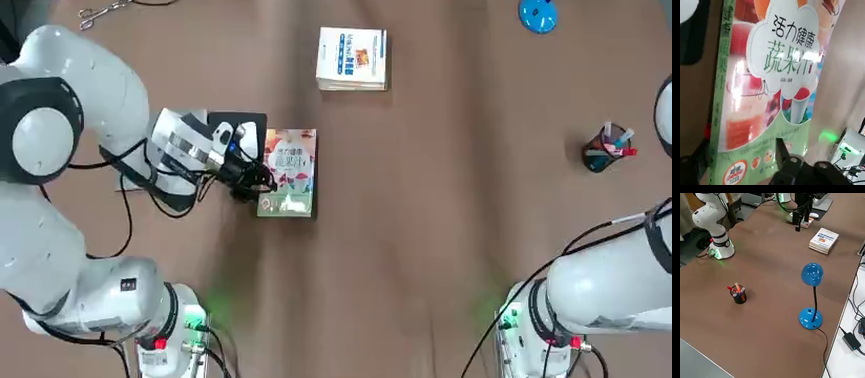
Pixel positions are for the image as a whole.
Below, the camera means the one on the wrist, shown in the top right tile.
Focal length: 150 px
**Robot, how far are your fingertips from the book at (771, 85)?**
6.7cm.

